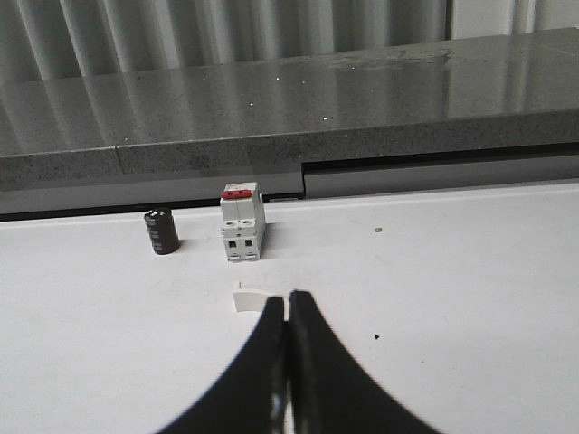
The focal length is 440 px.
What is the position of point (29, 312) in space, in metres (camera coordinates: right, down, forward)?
(-0.251, 0.103, 0.439)

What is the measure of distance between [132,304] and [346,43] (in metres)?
0.788

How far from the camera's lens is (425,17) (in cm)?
98.3

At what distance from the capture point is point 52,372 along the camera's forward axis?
36.3cm

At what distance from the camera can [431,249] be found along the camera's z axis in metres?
0.462

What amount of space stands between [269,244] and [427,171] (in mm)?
228

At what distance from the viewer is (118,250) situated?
531 mm

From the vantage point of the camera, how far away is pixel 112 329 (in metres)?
0.403

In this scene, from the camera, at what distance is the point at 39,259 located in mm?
531

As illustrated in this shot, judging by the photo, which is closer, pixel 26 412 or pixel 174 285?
pixel 26 412

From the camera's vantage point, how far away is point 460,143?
0.535m

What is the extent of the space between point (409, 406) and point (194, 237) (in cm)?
32.1

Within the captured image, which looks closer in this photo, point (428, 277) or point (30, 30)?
point (428, 277)

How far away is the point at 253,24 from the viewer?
100.9cm

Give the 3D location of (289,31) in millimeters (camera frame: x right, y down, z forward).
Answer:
(8, -392, 1001)

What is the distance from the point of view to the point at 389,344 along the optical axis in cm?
35.1

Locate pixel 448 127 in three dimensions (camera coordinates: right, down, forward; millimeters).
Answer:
(190, -92, 526)

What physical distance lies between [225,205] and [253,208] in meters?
0.029

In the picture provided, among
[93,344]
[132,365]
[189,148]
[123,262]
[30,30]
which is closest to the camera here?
[132,365]

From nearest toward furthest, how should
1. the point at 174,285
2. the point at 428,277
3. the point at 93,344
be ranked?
the point at 93,344 < the point at 428,277 < the point at 174,285

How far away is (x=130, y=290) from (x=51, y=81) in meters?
0.810

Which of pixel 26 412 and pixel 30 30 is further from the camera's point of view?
pixel 30 30

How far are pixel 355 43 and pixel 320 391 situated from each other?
1.034m
